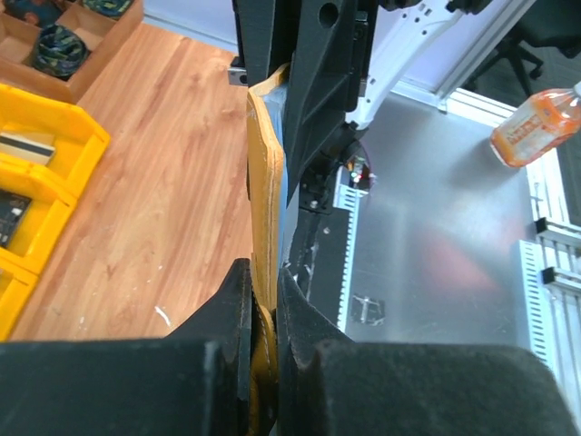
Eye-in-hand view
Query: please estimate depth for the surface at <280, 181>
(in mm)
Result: That's 108 mm.
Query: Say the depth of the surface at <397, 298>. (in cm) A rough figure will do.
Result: That's 66 cm.
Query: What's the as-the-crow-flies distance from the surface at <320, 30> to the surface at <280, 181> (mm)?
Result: That's roughly 88 mm.
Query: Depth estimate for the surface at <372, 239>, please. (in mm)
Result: Depth: 694 mm.
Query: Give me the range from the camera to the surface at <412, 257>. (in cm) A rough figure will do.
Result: Approximately 70 cm.
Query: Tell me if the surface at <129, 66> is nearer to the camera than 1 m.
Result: Yes.
